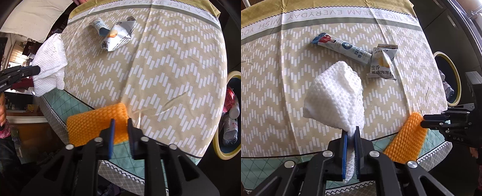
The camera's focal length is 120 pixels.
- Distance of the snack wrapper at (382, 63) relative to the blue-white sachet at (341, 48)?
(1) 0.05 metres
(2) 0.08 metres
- 2
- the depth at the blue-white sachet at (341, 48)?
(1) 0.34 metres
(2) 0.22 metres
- 2
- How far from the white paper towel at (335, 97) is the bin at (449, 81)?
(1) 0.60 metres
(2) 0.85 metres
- 1
